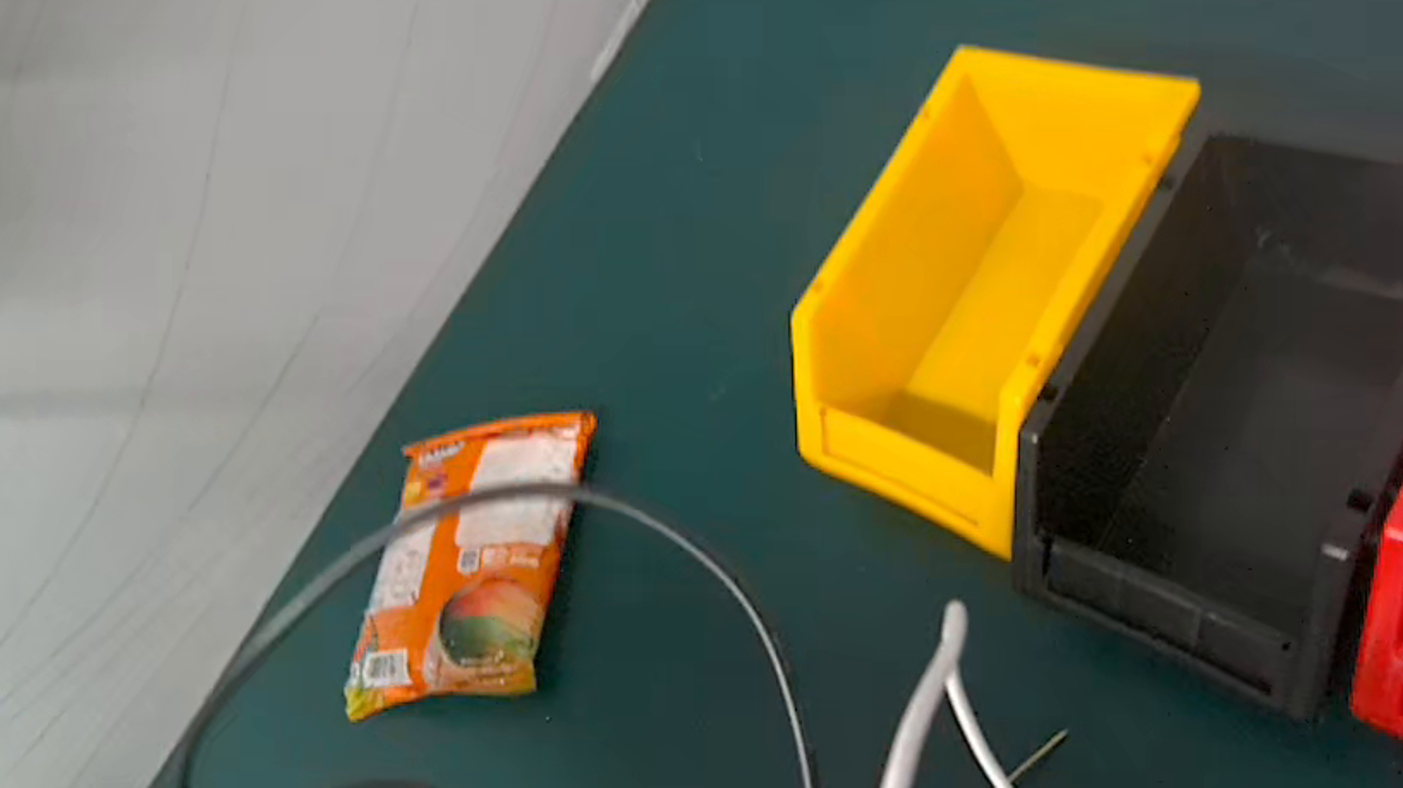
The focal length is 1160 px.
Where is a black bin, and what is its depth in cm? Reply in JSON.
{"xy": [1226, 419], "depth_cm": 46.8}
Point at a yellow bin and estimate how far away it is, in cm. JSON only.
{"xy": [962, 275], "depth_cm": 54.7}
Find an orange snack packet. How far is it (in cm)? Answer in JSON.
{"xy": [459, 575], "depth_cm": 60.8}
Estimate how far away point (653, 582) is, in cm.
58.1
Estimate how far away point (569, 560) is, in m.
0.615
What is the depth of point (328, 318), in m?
0.749
